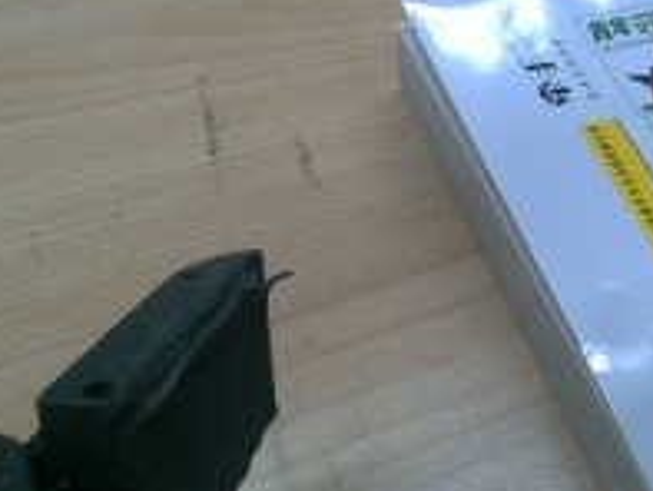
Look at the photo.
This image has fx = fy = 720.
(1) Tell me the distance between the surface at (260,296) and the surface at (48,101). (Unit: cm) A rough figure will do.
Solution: 14 centimetres
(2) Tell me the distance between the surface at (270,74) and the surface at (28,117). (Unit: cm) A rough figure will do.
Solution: 6 centimetres
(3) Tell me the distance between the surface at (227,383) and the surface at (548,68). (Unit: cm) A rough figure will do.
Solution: 11 centimetres
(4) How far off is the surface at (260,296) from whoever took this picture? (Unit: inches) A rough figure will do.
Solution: 4 inches
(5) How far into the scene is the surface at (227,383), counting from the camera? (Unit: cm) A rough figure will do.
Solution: 9 centimetres
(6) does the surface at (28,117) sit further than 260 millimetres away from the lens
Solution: No
